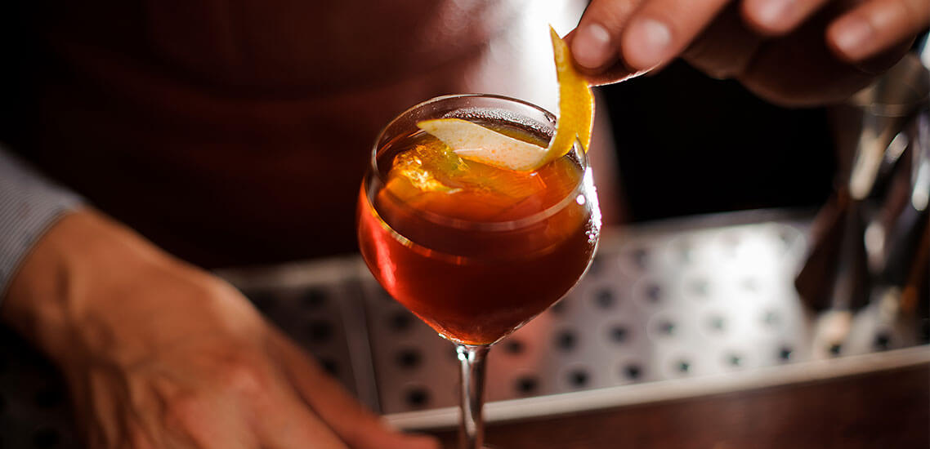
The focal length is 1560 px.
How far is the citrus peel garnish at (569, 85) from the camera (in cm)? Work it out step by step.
Opposite edges: (553, 28), (550, 160)
Actual span ≈ 5.4 cm
Apparent span = √((553 − 550)² + (160 − 28)²) = 132 px
Depth = focal length × actual span ÷ apparent span = 1560 × 5.4 ÷ 132 = 63.8 cm
